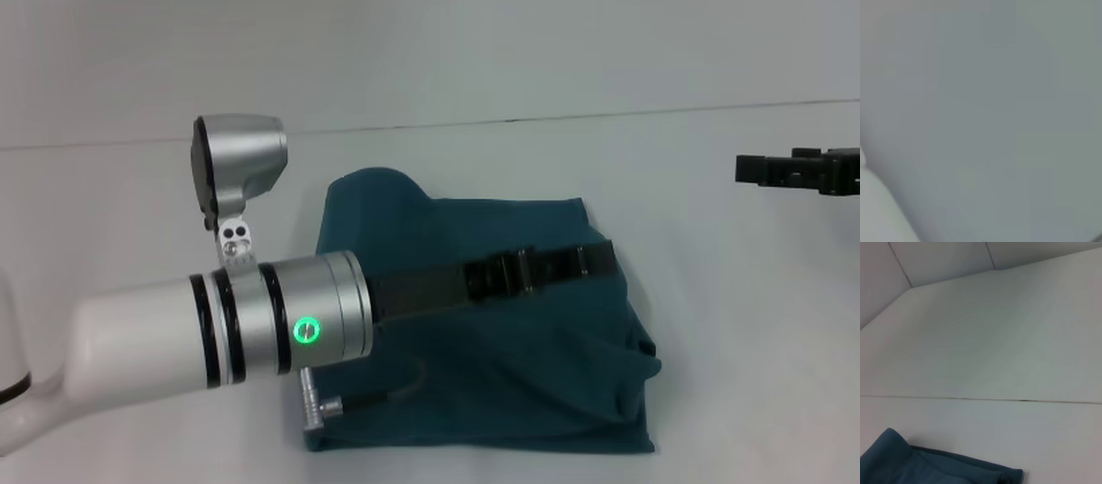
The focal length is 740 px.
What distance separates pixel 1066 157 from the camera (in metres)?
0.696

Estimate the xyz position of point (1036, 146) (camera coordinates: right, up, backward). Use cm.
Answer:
(5.4, -2.4, -70.7)

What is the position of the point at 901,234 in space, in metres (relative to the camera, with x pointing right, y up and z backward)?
(-0.073, -0.105, -0.684)

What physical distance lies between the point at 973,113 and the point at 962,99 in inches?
0.76

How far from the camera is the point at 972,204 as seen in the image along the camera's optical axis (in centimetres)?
71.7

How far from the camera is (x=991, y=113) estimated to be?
726 millimetres

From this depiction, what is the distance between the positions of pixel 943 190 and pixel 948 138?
52mm

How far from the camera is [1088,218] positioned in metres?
0.681

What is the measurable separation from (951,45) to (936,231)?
0.616 feet

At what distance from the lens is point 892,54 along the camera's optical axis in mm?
774

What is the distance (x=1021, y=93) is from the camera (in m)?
0.720

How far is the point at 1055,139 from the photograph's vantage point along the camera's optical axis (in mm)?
702

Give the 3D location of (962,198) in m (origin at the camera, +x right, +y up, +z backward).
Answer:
(-0.018, -0.076, -0.721)

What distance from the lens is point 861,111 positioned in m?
0.773

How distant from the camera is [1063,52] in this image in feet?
2.339
